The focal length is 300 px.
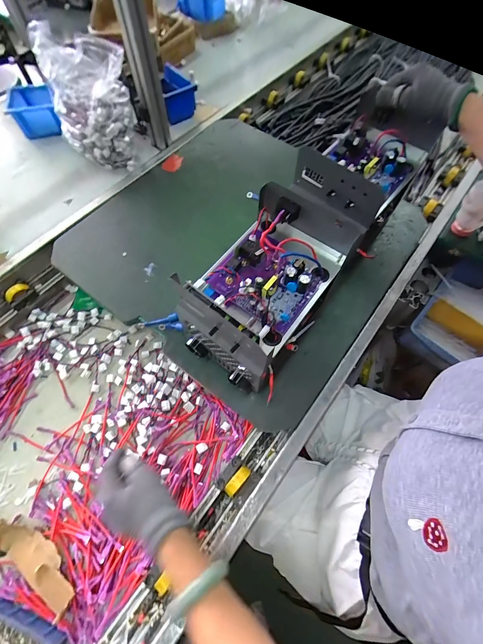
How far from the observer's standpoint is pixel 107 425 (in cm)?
53.2

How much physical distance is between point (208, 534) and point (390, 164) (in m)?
0.639

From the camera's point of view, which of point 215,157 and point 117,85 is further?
point 215,157

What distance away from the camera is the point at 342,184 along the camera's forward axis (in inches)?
16.96

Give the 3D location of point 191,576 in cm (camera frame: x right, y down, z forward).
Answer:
(-5.3, 27.0, 31.7)

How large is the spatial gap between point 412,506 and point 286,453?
22.9cm

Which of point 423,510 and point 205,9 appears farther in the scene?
point 205,9

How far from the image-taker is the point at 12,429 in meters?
0.531

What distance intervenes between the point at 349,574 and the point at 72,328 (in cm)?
62.9

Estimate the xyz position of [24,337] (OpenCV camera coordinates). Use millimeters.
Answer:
(-432, 31, 593)

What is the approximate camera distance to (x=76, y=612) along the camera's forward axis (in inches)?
16.47

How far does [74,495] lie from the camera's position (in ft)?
1.585

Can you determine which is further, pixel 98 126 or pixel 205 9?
pixel 205 9

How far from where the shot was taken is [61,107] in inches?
23.59

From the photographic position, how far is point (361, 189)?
414mm

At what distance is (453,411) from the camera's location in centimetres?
25.9

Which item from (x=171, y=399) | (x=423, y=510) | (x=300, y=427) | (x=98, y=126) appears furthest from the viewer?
(x=98, y=126)

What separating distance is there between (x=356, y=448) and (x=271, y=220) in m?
0.391

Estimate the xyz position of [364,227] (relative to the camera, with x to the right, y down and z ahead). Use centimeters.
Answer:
(18.7, -14.4, 45.5)

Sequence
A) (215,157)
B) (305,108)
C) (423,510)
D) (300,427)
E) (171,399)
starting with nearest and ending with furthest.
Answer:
(423,510) < (300,427) < (171,399) < (215,157) < (305,108)

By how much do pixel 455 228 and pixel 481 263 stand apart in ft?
0.304

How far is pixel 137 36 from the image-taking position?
1.806ft

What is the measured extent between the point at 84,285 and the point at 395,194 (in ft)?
1.909
